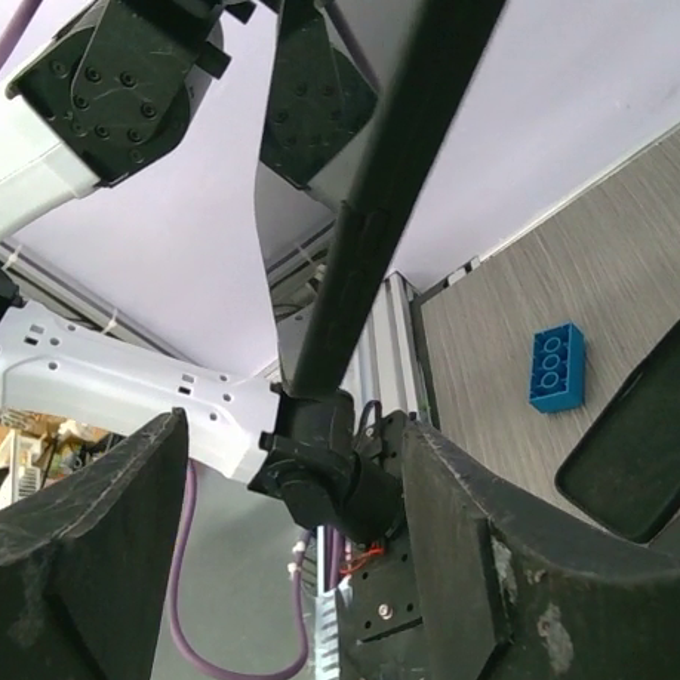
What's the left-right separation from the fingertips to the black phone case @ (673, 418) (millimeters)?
right by 232 millimetres

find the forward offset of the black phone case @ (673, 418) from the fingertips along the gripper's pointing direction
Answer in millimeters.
141 millimetres

